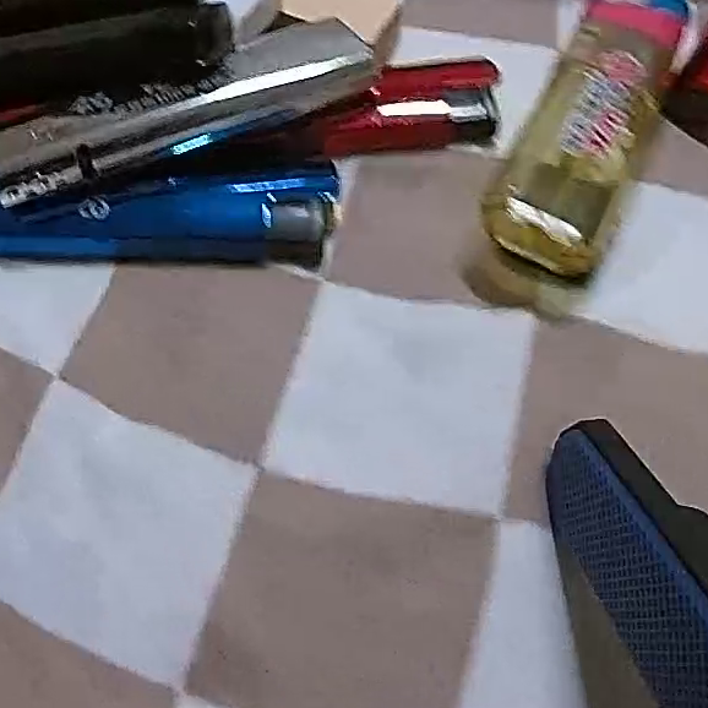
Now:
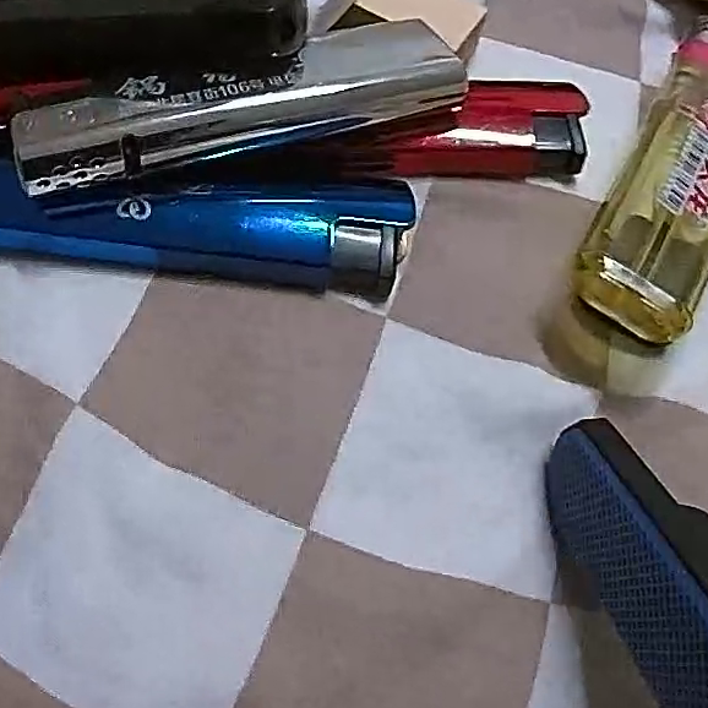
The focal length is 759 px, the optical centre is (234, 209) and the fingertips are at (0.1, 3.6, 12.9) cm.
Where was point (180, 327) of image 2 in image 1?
[141, 304]
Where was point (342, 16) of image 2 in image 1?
[270, 22]
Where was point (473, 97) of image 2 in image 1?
[389, 80]
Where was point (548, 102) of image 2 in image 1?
[460, 76]
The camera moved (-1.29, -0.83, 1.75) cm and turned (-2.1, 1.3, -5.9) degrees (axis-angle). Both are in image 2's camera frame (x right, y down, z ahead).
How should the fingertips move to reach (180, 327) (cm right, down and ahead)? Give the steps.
Same point in image 1: (141, 304)
Lens distortion: small
Corrected for the turn = (141, 304) rotated by (2.1, -1.3, 5.9) degrees = (116, 265)
Shift in x = 116 - 180 = -64 px
Pixels from centre = 116 - 234 = -118 px
Depth = (focal length * move right - pixels from centre * move ahead) / shift = (759 * (-1.29) - (-118) * 1.75) / (-64) = (-979.11 - (-206.5)) / (-64) = -772.61 / (-64) = 12.1 cm
Right of the camera = (x - centre x) * depth / focal length = (180 - 234) * 12.1 / 759 = -0.9 cm
Down from the camera = (y - centre y) * depth / focal length = (327 - 209) * 12.1 / 759 = 1.9 cm
Offset = (right, down, depth) - fingertips = (-0.9, 1.9, 12.1) - (0.1, 3.6, 12.9) = (-1.0, -1.7, -0.8) cm
Between the fingers? no
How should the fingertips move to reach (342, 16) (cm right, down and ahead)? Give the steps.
Same point in image 1: (270, 22)
Lens distortion: small
Corrected for the turn = (270, 22) rotated by (2.1, -1.3, 5.9) degrees = (274, -4)
Shift in x = 274 - 342 = -68 px
Pixels from centre = 274 - 234 = 40 px
Depth = (focal length * move right - pixels from centre * move ahead) / shift = (759 * (-1.29) - 40 * 1.75) / (-68) = (-979.11 - 70) / (-68) = -1049.11 / (-68) = 15.4 cm
Right of the camera = (x - centre x) * depth / focal length = (342 - 234) * 15.4 / 759 = 2.2 cm
Down from the camera = (y - centre y) * depth / focal length = (16 - 209) * 15.4 / 759 = -3.9 cm
Offset = (right, down, depth) - fingertips = (2.2, -3.9, 15.4) - (0.1, 3.6, 12.9) = (2.1, -7.5, 2.5) cm
Between the fingers? no
